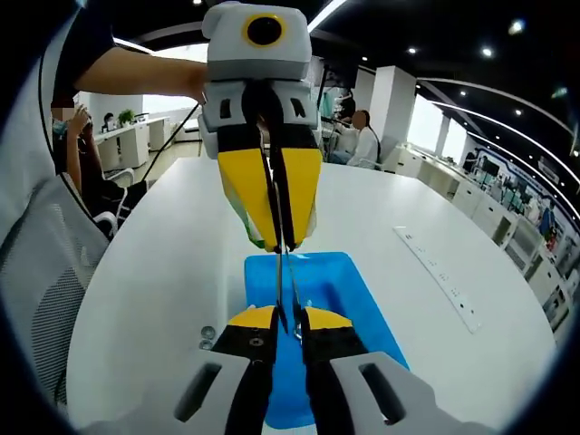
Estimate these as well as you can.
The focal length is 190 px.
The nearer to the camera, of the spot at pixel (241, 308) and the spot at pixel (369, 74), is the spot at pixel (241, 308).
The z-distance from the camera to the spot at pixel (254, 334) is 0.07 meters.
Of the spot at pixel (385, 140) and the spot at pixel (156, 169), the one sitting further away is the spot at pixel (156, 169).
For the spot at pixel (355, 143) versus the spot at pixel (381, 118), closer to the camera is the spot at pixel (355, 143).
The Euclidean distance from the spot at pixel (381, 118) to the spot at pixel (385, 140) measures 1.94 meters.
